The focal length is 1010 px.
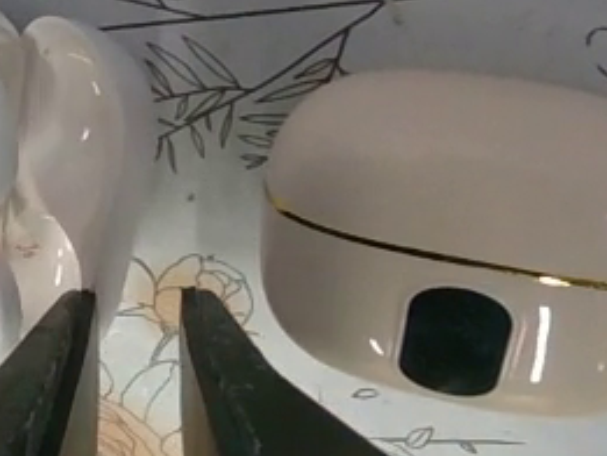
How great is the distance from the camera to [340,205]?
0.12 meters

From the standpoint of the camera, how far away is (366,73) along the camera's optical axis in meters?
0.13

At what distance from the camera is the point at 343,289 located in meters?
0.13

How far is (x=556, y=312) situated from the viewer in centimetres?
12.2

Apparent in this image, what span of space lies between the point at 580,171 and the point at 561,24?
0.02 meters

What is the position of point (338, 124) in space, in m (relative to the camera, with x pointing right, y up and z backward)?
(0.004, 0.012, -0.122)

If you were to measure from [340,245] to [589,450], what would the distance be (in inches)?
2.67

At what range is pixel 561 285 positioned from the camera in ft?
0.39

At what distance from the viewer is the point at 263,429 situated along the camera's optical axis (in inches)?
3.68

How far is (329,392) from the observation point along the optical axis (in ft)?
0.57

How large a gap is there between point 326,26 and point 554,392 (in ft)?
0.18

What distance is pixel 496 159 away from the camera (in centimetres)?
11.7

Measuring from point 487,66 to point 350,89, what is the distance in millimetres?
19

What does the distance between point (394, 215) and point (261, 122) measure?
0.03 meters

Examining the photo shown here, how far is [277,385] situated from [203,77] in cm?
5.2

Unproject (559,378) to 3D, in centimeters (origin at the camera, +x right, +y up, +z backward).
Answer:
(3.0, -1.8, -12.8)

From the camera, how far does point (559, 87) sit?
124 millimetres

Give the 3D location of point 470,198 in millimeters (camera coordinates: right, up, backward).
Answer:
(18, 3, -118)
